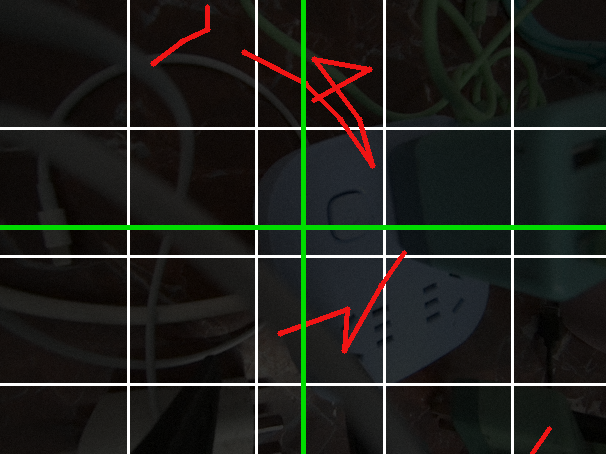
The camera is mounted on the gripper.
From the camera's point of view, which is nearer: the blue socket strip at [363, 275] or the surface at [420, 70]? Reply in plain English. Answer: The blue socket strip at [363, 275] is closest.
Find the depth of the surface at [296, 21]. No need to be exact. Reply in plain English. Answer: Roughly 0.11 metres.
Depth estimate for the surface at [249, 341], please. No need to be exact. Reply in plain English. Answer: It's about 0.12 metres away.
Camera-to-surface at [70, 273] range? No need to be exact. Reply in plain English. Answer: 0.09 metres.
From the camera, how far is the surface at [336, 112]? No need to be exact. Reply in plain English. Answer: Roughly 0.12 metres from the viewpoint.
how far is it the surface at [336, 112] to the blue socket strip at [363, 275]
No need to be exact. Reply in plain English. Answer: About 0.07 metres apart.
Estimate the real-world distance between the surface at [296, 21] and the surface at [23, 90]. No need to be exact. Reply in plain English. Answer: Estimated: 0.11 metres.
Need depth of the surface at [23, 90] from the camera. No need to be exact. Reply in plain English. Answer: Around 0.08 metres.
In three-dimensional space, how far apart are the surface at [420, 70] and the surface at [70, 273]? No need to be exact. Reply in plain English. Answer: Just about 0.18 metres.
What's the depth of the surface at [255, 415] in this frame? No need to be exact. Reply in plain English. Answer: It's about 0.13 metres away.
